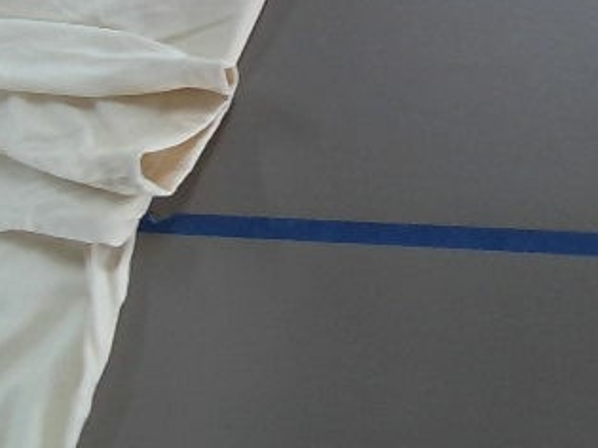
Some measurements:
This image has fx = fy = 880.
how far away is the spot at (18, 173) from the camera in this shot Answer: about 42 cm
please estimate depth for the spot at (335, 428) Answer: about 37 cm
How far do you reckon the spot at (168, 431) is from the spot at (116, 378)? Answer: about 3 cm
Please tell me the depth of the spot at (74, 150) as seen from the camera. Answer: about 40 cm
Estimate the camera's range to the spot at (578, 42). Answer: about 38 cm
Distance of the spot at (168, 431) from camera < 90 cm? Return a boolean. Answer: true
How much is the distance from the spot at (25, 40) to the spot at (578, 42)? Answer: about 26 cm
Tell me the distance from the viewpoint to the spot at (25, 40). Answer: about 43 cm
